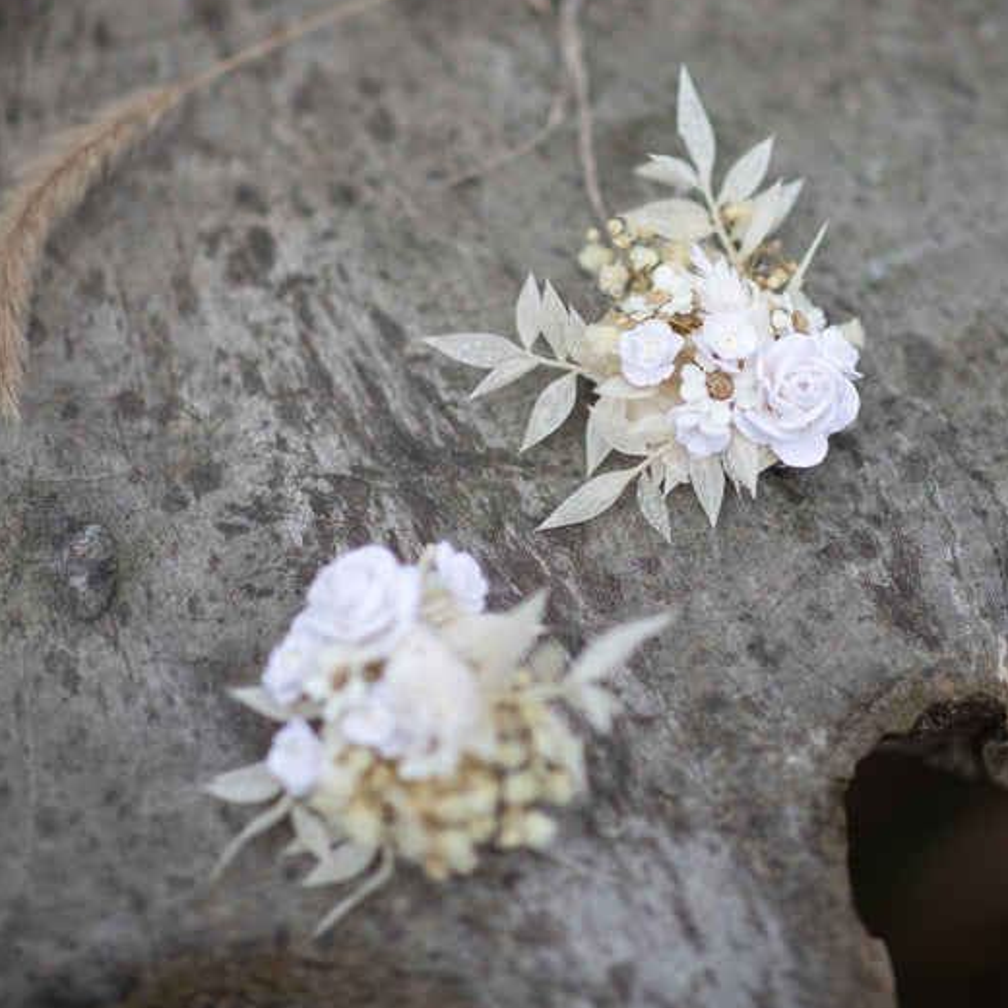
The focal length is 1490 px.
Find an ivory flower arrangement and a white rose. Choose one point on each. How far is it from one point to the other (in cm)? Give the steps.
Ivory flower arrangement: at (417, 722), depth: about 27.1 cm
White rose: at (431, 704), depth: about 27.2 cm
Offset in the image plane: about 0.4 cm
Depth offset = 27.2 - 27.1 = 0.1 cm
Distance = sqrt(offset in the image plane^2 + depth offset^2) = sqrt(0.4^2 + 0.1^2) = 0.4 cm
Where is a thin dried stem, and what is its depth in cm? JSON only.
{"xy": [146, 113], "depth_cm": 36.3}
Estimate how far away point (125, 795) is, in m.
0.284
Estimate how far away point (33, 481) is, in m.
0.316
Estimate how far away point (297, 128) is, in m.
0.367
